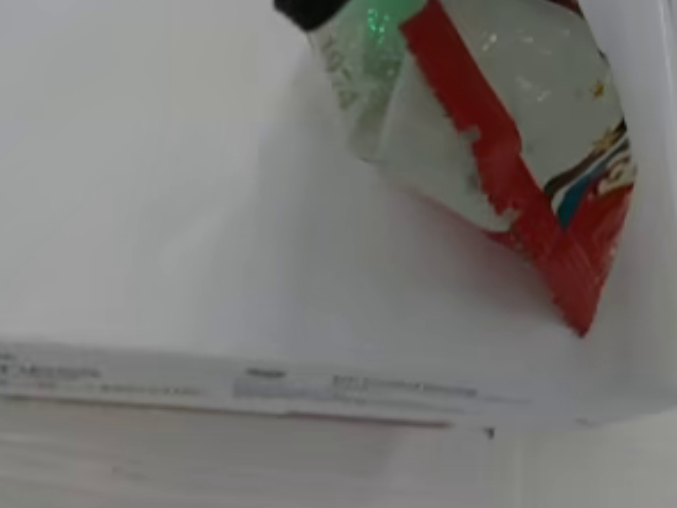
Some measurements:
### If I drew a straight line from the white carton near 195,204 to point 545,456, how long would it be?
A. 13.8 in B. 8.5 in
B

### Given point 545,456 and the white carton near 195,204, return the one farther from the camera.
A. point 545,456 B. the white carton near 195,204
A

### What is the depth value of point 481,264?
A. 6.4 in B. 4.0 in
A

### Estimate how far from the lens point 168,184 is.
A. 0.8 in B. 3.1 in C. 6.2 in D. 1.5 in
C

